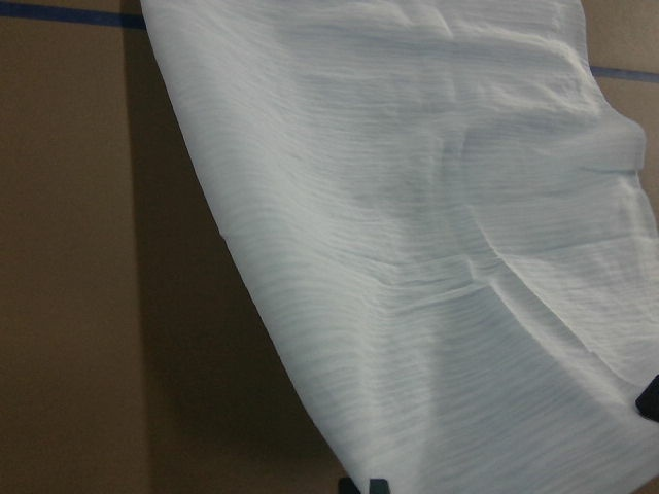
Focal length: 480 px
Prompt: Tell me the distance from the camera to pixel (x=586, y=58).
A) 15.5 inches
B) 32.1 inches
Response: A

Prompt: Estimate the distance from the camera to pixel (x=182, y=99).
A) 9.5 inches
B) 38.0 inches
C) 19.0 inches
Response: A

Prompt: Range to pixel (x=109, y=444)?
A) 8.7 inches
B) 15.4 inches
Response: A

Prompt: What distance is pixel (x=631, y=374) from the camera at?
A) 7.5 inches
B) 11.8 inches
Response: B

Prompt: What's the camera depth reading for pixel (x=316, y=371)?
A) 2.0 inches
B) 3.0 inches
C) 6.8 inches
D) 4.5 inches
Response: C

Prompt: Pixel (x=340, y=430) or pixel (x=538, y=227): which one is nearer the camera?
A) pixel (x=340, y=430)
B) pixel (x=538, y=227)
Response: A

Prompt: I want to know how far pixel (x=182, y=99) is from pixel (x=586, y=58).
A) 13.2 inches
B) 22.2 inches
Response: A

